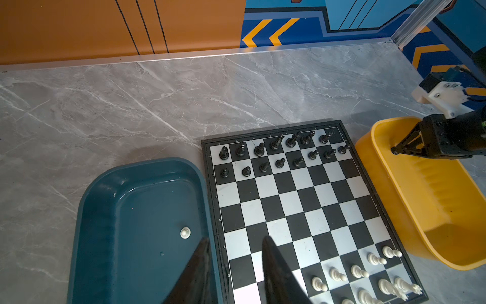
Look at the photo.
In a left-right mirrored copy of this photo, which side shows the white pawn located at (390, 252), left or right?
left
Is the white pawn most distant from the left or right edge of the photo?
left
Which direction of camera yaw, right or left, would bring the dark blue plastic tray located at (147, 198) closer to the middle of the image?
left
